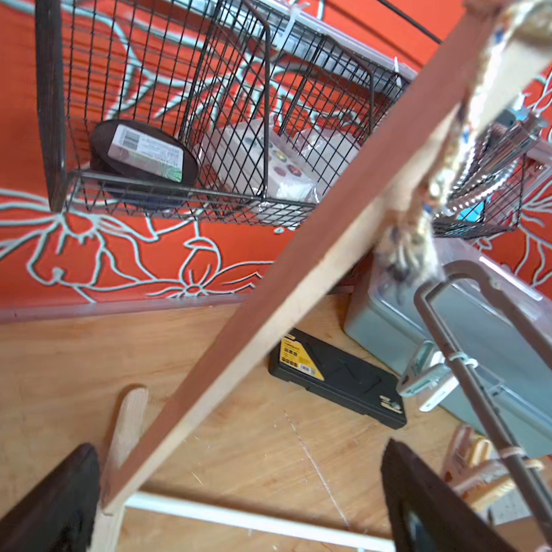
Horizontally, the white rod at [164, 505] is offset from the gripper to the left.
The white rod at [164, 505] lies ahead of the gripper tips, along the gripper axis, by fifteen centimetres.
